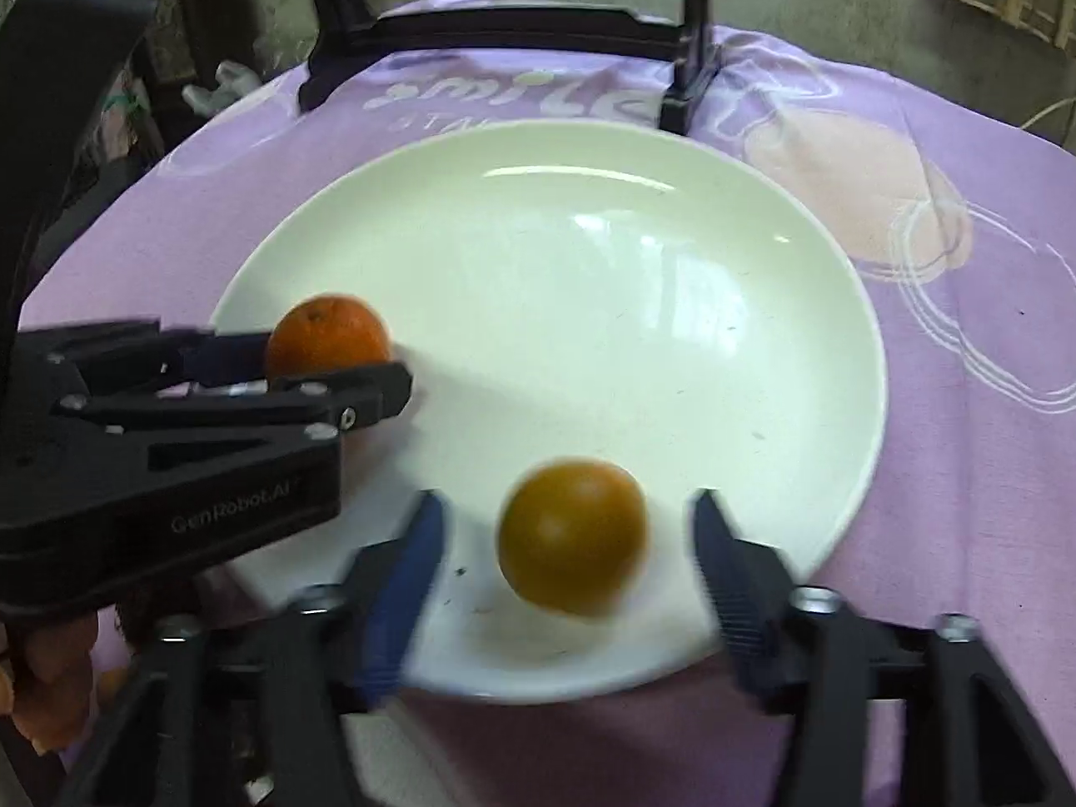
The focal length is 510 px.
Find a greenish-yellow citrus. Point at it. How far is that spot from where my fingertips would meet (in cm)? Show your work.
Where the fingertips would meet: at (574, 511), depth ~ 12.9 cm
Greenish-yellow citrus: at (572, 536), depth ~ 11.6 cm
Forward = object depth - fingertip depth = 11.6 - 12.9 = -1.3 cm
Right of the fingertips ~ -0.1 cm
Down from the fingertips ~ 0.3 cm
Total distance = sqrt(forward**2 + right**2 + down**2) = sqrt((-1.3)**2 + (-0.1)**2 + 0.3**2) = 1.3 cm
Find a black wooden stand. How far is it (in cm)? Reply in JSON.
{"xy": [501, 28], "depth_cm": 35.1}
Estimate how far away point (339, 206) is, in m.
0.225
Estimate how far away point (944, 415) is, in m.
0.165
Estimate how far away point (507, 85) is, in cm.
35.0
